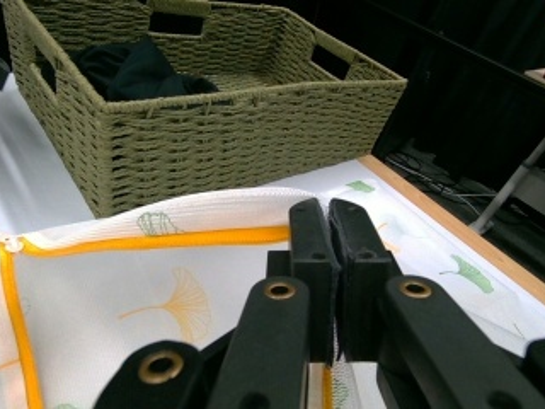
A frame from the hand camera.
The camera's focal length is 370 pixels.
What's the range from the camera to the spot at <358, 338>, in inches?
3.1 in
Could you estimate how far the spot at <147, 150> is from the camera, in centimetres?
29.0 cm
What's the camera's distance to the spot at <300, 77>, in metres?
0.600 m
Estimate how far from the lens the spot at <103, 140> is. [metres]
0.265 m
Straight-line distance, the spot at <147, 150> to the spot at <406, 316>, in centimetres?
26.5 cm
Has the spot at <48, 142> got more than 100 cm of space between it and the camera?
no
